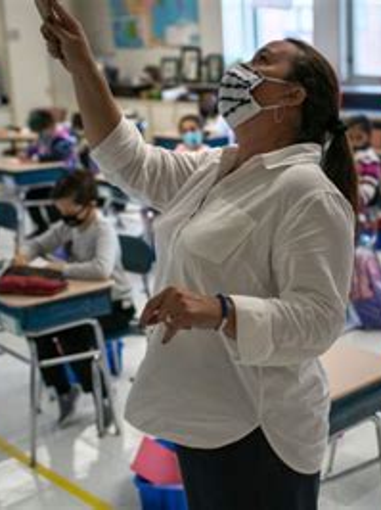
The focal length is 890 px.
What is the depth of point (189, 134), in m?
7.576
